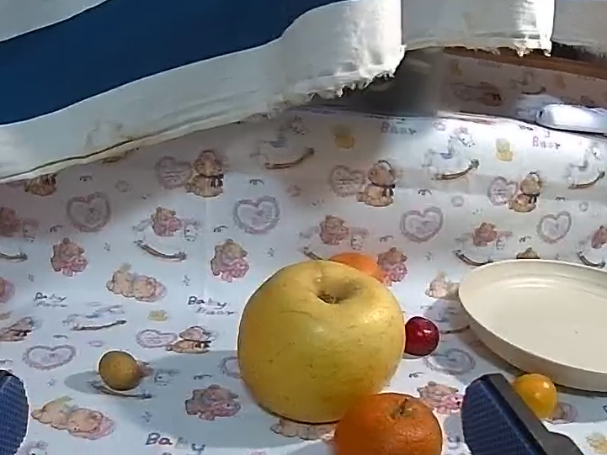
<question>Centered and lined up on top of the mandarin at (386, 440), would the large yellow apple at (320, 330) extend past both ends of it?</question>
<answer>Yes.</answer>
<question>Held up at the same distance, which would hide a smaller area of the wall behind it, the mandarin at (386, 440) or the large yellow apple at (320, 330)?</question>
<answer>The mandarin.</answer>
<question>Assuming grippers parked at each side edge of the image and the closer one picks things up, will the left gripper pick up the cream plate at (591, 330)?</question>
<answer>No.</answer>
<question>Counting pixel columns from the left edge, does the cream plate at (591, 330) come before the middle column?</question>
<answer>No.</answer>
